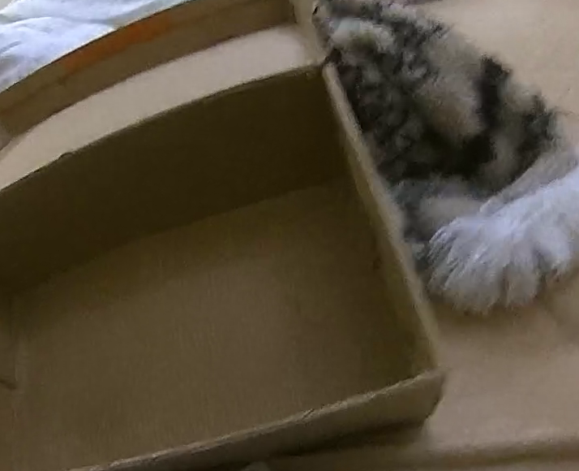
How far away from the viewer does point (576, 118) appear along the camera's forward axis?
447 mm

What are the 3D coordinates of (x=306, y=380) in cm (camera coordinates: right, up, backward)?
(0.9, -8.1, -27.2)

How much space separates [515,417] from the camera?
0.742 feet

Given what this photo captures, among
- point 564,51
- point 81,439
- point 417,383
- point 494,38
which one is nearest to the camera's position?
point 417,383

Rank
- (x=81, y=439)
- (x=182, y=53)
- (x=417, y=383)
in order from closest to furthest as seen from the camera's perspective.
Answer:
(x=417, y=383)
(x=81, y=439)
(x=182, y=53)

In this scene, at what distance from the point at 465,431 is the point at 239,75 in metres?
0.232

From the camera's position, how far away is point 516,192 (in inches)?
11.38

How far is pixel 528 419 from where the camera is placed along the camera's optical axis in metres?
0.223

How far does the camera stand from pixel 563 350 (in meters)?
0.249

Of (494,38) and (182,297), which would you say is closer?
(182,297)

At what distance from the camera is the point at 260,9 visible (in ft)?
1.296

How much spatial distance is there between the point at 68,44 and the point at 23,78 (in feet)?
0.699

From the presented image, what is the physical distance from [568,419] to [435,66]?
24.4cm

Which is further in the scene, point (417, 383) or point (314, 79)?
point (314, 79)

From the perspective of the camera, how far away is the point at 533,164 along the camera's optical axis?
302 mm

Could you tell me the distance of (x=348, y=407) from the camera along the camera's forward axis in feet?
0.568

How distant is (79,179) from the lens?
11.37 inches

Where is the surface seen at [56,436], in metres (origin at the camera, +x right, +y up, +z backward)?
(-0.160, -0.125, -0.291)

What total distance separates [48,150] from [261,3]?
0.690 ft

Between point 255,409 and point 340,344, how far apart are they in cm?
6.1

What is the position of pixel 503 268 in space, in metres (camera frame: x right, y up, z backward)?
(0.118, -0.013, -0.259)

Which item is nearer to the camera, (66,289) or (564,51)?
(66,289)

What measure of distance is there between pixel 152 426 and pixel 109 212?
0.143 meters
